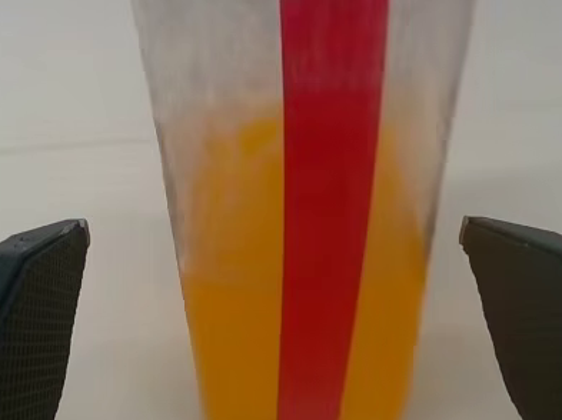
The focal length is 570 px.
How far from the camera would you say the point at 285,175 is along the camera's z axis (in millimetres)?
84

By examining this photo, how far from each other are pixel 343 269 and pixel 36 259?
4.7cm

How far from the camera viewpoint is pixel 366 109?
0.262ft

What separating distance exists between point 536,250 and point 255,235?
0.133 feet

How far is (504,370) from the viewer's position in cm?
8.9

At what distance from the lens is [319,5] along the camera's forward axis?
0.239 ft

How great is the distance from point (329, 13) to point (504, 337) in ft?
0.18

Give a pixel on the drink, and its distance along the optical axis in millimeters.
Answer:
[245,299], 96 millimeters

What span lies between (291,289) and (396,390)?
37mm

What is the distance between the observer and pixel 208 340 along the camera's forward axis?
0.10 meters

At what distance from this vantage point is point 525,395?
3.32 inches

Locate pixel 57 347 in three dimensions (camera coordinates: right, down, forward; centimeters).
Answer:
(-3.3, 2.0, 8.0)

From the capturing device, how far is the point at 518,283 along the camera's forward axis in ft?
0.28

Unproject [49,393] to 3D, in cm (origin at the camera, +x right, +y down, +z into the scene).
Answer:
(-3.2, 2.6, 7.7)

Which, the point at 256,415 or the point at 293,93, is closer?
the point at 293,93

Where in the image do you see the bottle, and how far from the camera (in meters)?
(306, 145), 0.081 meters

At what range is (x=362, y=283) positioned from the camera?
96mm

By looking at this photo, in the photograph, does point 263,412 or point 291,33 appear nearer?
point 291,33

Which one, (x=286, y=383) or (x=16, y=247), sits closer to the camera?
(x=16, y=247)
